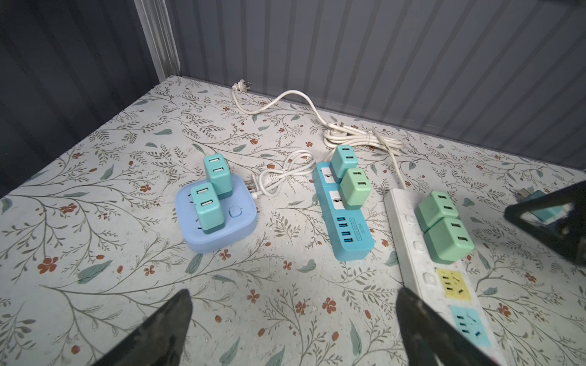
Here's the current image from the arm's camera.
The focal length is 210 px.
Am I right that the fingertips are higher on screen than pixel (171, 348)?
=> Yes.
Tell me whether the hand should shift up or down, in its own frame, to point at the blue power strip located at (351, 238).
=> Move the gripper down.
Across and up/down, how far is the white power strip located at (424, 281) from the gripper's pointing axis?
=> Go 0.166 m right and 0.131 m down.
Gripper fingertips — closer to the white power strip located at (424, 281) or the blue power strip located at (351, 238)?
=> The blue power strip is the closer one.
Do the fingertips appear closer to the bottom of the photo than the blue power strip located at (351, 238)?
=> Yes.
